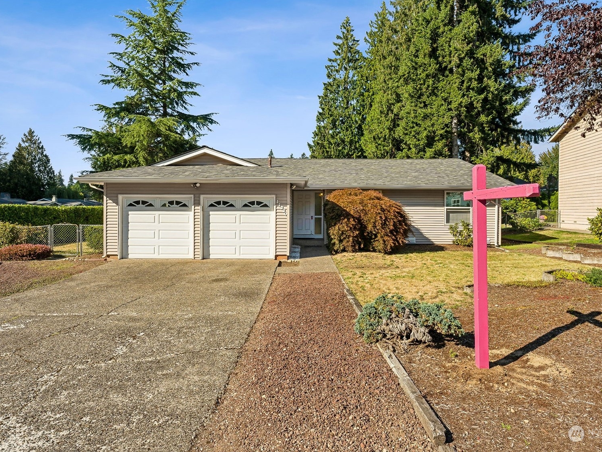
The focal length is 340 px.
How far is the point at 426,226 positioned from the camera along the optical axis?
14.5m

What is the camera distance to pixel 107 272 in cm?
968

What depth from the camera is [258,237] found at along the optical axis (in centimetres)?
1149

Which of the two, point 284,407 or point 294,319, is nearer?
point 284,407

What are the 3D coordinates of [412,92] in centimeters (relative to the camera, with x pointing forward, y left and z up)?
(2271, -754, 901)

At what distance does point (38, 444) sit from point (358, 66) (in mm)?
34565

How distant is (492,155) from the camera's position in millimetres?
21238

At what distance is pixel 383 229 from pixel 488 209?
19.5 feet

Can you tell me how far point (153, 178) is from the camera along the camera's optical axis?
11.1 metres

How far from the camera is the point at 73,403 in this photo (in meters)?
3.11

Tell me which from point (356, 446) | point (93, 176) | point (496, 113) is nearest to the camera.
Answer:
point (356, 446)

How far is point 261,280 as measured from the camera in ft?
27.9

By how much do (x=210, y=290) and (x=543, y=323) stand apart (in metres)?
6.11

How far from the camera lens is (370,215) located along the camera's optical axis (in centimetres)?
1185

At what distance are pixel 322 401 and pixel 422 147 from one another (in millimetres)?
22370

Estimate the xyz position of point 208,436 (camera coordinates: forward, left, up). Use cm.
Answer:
(258, 71, -160)

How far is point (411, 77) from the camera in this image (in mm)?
23356

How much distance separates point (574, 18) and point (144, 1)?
23489 millimetres

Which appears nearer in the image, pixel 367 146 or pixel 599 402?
pixel 599 402

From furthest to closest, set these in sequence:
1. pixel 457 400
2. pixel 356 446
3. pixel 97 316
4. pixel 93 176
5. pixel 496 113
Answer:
1. pixel 496 113
2. pixel 93 176
3. pixel 97 316
4. pixel 457 400
5. pixel 356 446

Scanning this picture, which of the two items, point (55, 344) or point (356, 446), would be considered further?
point (55, 344)

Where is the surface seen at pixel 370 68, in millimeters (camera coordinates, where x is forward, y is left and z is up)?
(30915, -6406, 14465)

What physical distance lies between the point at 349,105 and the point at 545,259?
24084mm
